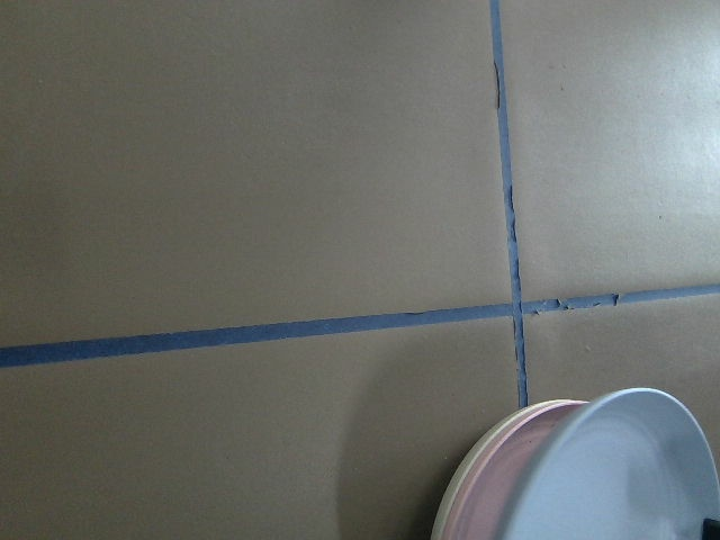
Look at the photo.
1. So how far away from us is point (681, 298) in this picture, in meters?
0.521 m
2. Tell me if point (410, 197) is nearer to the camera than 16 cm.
no
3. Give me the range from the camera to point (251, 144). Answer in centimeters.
31.6 cm
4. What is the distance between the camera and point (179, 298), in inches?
11.5 in
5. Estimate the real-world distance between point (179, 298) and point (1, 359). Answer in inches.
3.4 in
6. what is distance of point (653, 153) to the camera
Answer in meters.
0.511 m
